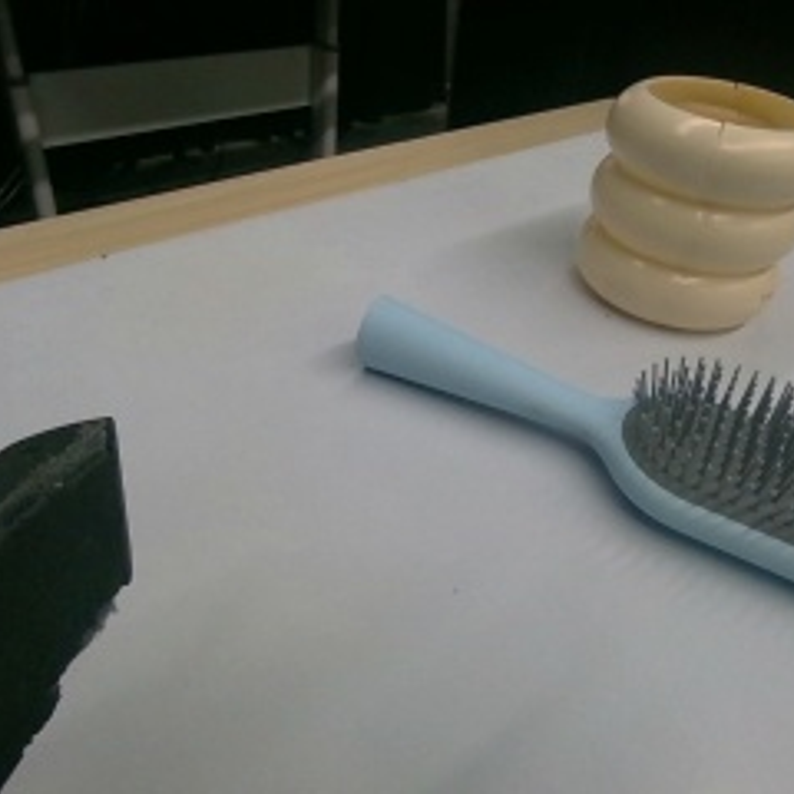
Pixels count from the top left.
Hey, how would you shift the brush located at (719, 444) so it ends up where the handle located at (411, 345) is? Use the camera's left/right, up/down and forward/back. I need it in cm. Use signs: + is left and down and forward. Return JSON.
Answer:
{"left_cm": 10.7, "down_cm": -3.7, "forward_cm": 4.2}
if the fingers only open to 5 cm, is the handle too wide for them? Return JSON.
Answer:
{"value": false}
